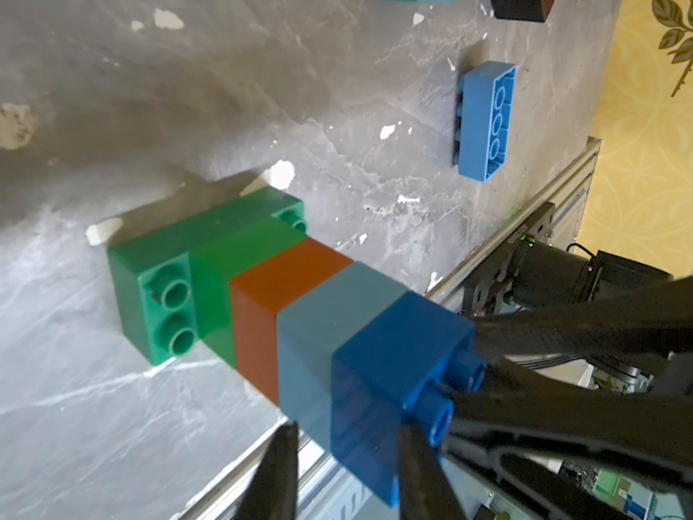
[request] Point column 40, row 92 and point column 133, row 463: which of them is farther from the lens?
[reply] point column 133, row 463
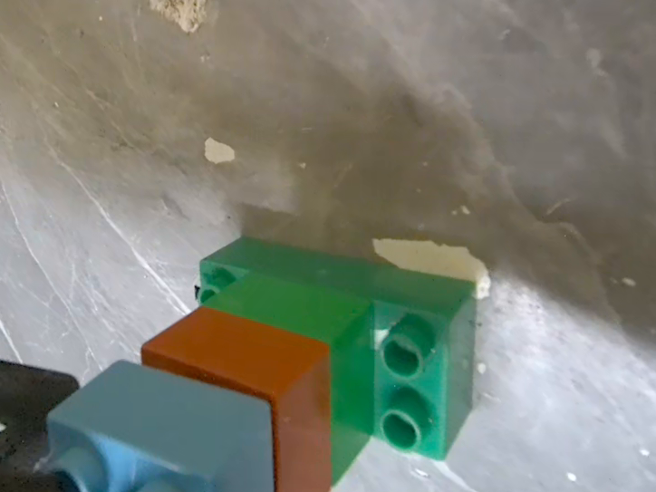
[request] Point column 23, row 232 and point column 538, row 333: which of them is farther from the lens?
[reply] point column 23, row 232
